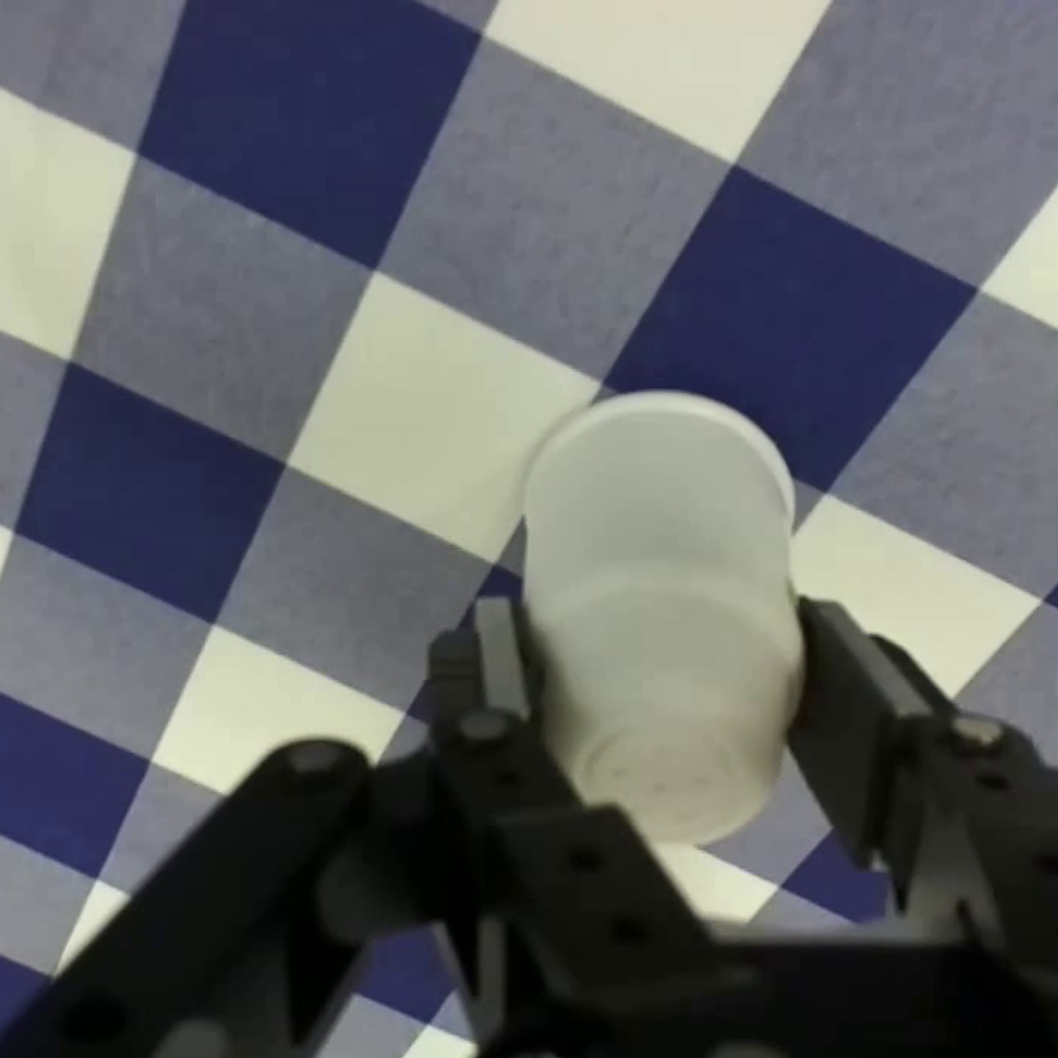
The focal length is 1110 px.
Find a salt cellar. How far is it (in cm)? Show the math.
Pixel: (661, 592)
Edges: (530, 628), (795, 612)
Apparent span = √((795 - 530)² + (628 - 612)²) = 265 px
Real span ≈ 3.7 cm
Distance from the camera = focal length × real span / apparent span = 1110 × 3.7 / 265 = 15.5 cm
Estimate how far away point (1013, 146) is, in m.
0.168
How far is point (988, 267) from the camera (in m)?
0.176
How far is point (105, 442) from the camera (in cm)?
21.4
